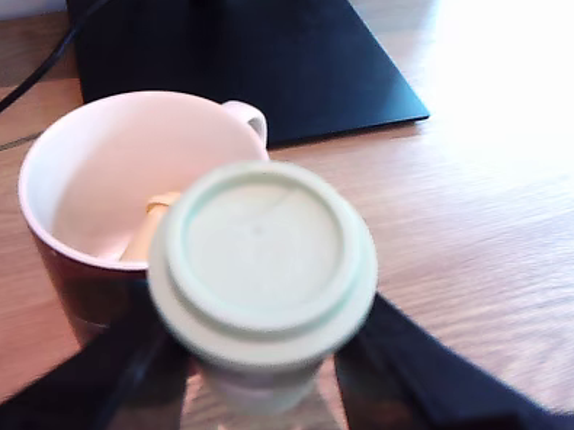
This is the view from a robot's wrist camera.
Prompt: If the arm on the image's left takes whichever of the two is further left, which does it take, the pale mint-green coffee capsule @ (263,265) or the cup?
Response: the cup

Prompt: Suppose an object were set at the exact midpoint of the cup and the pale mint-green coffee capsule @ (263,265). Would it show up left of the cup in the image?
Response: no

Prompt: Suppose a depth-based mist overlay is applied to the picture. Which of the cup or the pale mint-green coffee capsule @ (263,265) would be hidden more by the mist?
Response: the cup

